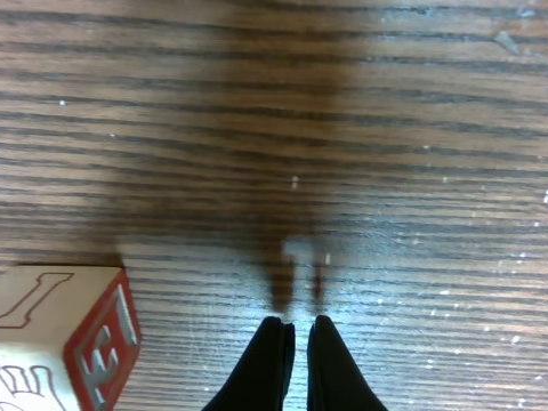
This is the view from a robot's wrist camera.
From the camera, how far is the point at column 450, row 71? A rough figure will do. Answer: 7 cm.
Estimate, in the real 3D scene, the distance from the red-edged block at column 31, row 343 to the point at column 195, row 49. A rough figure will do. Answer: 7 cm.
Which of the point at column 130, row 272 and the point at column 139, row 78 is at the front, depth-wise? Answer: The point at column 139, row 78.
